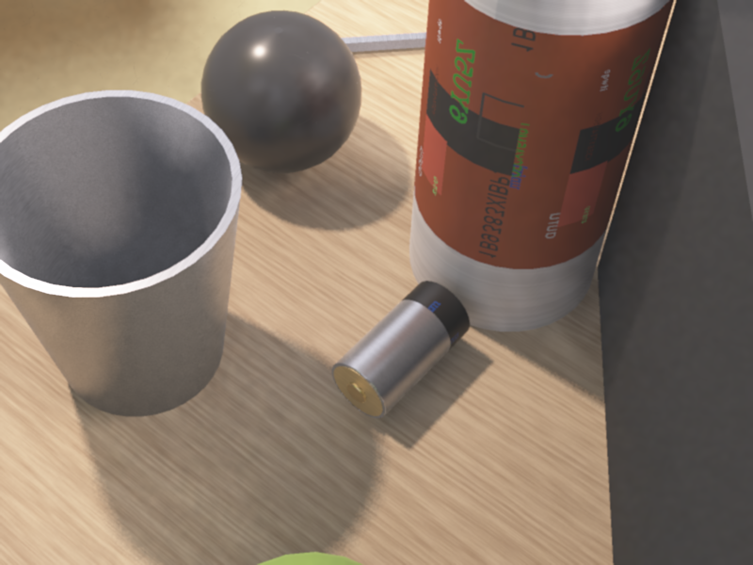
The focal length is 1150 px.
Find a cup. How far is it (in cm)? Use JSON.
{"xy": [117, 226], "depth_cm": 43.1}
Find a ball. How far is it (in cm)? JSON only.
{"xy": [282, 90], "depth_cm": 44.6}
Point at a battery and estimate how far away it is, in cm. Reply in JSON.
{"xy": [401, 348], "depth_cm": 41.3}
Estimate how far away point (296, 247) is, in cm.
47.2
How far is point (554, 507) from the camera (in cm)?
40.5
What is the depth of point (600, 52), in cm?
33.7
